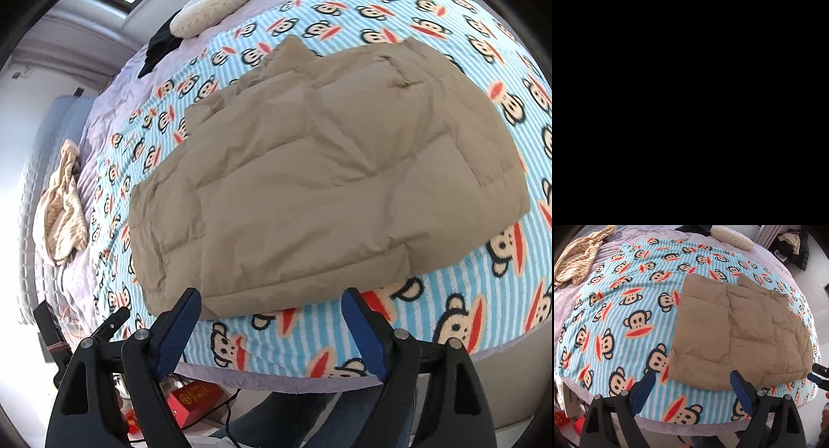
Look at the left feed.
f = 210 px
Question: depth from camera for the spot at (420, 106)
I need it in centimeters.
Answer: The depth is 12.3 cm.

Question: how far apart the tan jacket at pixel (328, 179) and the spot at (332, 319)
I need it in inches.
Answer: My estimate is 5.4 in.

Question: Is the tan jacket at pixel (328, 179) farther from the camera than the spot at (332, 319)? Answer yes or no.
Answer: no

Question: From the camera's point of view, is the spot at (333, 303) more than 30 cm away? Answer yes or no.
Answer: no

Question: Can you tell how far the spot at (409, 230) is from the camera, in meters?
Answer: Its depth is about 0.125 m.

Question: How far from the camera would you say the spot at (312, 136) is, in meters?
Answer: The camera is 0.173 m from the spot at (312, 136).

